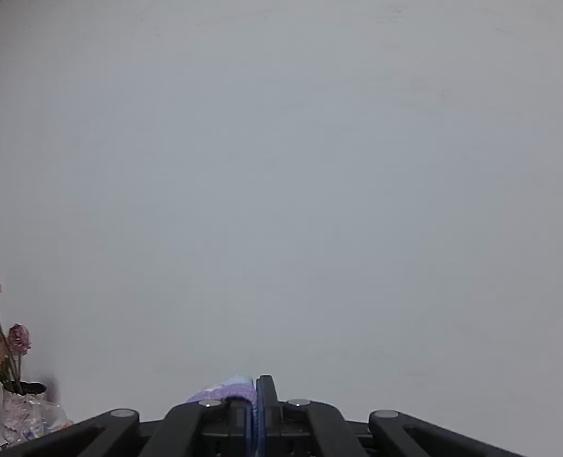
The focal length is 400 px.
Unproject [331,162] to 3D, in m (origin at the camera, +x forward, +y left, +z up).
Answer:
(0.801, -0.102, 0.134)

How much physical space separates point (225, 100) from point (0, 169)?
814 mm

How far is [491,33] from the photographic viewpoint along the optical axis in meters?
0.770

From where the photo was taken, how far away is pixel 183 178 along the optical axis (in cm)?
88.3

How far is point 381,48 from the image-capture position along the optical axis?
82.7 cm

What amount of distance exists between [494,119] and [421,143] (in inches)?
6.95

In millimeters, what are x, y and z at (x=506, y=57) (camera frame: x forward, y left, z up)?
(751, -511, 407)

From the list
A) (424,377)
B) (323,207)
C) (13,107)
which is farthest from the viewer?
(13,107)

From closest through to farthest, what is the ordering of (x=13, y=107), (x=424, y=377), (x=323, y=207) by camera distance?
(x=424, y=377)
(x=323, y=207)
(x=13, y=107)

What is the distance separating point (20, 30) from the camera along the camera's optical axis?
1245 millimetres

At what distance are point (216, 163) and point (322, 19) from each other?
1.451ft

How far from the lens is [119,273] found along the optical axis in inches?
34.50

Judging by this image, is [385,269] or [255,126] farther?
[255,126]

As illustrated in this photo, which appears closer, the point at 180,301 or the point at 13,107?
the point at 180,301

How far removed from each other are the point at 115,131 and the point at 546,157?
1013mm

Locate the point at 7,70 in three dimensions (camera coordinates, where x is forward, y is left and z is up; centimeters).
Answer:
(119.9, 102.7, 65.8)

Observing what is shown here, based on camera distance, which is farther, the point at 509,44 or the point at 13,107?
the point at 13,107

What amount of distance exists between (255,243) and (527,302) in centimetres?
54.8

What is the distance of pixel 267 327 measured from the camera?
0.762 metres

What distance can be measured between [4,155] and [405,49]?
123.0 cm

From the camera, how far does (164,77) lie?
3.161ft

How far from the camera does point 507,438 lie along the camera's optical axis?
588mm

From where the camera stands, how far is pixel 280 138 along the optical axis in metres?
0.842
